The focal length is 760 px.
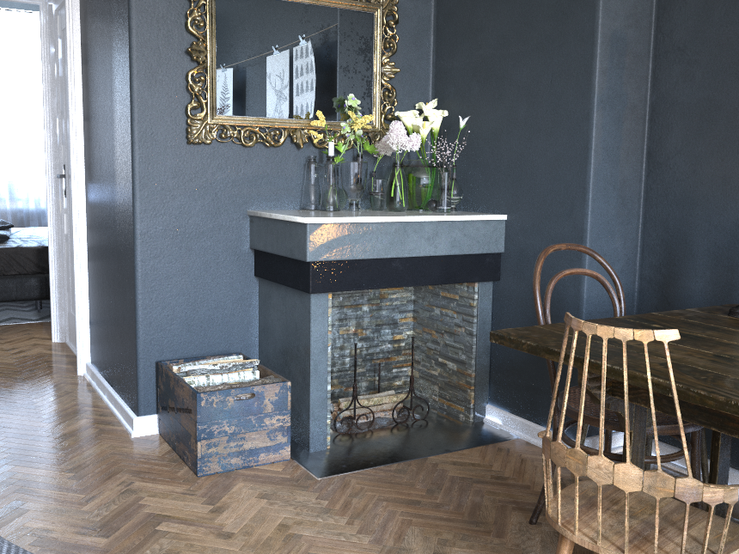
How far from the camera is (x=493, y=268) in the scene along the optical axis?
3452 mm

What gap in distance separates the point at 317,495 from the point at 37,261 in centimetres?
396

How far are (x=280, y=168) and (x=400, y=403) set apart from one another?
1.24 m

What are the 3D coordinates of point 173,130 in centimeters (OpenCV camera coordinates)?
(-83, -62, 323)

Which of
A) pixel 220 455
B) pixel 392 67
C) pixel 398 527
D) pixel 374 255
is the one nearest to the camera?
pixel 398 527

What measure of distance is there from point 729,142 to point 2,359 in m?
4.08

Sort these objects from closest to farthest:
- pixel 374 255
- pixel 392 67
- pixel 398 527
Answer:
pixel 398 527
pixel 374 255
pixel 392 67

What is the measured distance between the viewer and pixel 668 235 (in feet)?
9.97

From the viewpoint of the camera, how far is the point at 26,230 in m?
6.39

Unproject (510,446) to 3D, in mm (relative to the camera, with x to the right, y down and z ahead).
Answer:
(603, 722, 3256)

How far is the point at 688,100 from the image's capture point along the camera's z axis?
115 inches

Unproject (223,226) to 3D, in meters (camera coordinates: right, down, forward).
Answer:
(-0.65, -0.23, 3.40)

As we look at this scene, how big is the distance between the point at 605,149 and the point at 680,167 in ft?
0.97

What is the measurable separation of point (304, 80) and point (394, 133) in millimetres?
524

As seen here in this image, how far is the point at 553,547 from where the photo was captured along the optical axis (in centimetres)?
237

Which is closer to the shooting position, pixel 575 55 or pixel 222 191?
pixel 575 55

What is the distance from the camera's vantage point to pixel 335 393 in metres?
3.75

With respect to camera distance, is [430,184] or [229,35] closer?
[229,35]

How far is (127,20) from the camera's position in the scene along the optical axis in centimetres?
311

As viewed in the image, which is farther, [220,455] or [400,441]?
[400,441]

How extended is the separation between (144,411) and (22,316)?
311 cm

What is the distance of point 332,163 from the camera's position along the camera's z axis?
3.41 m

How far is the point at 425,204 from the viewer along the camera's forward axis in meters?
3.60
